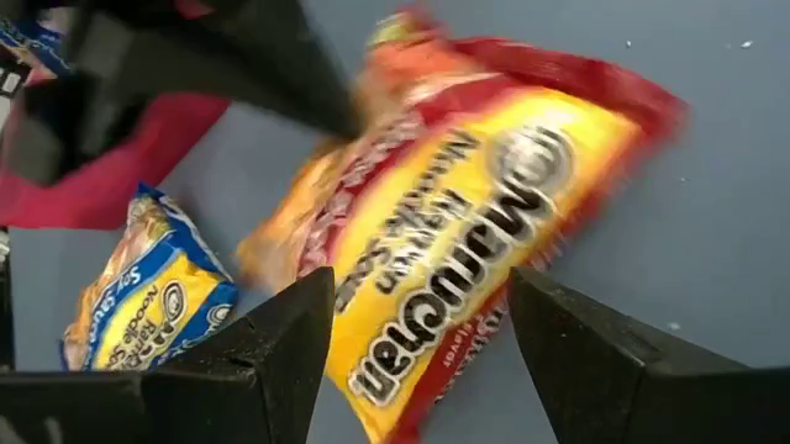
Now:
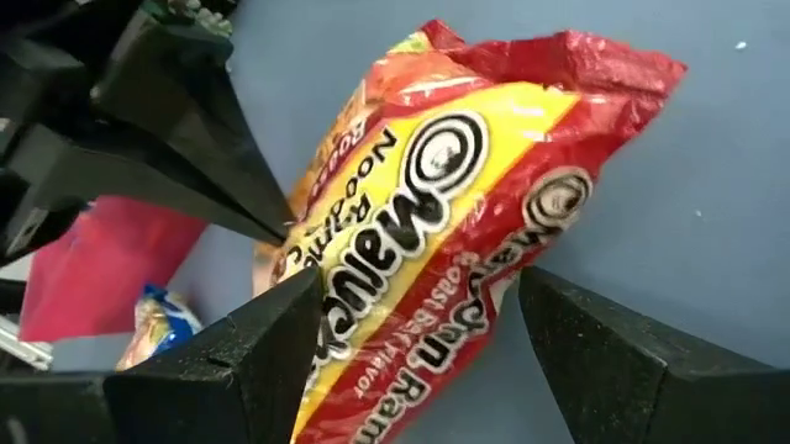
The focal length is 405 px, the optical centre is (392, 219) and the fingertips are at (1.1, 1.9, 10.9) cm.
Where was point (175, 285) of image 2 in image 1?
[168, 186]
